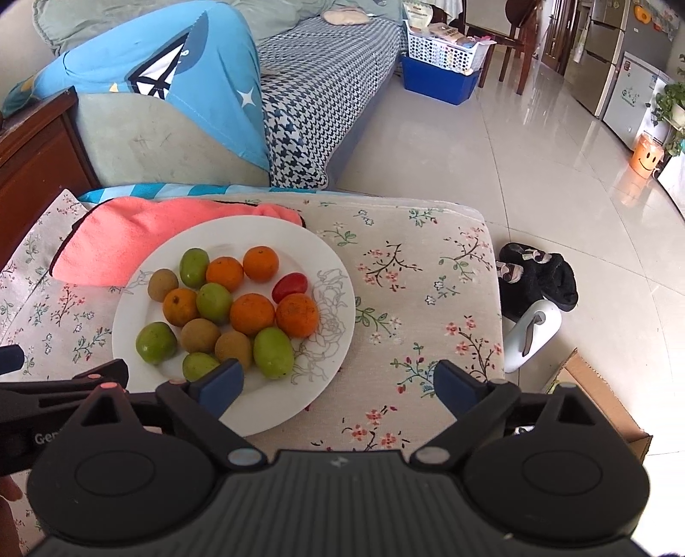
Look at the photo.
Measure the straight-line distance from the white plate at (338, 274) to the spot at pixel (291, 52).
That's roughly 78.2 cm.
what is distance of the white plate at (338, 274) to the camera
Around 26.1 cm.
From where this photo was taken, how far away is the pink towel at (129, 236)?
The pink towel at (129, 236) sits about 27.6 cm away.
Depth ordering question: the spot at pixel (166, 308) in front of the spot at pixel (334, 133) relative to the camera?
Yep
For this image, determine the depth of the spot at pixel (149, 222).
Estimated at 29.4 cm.
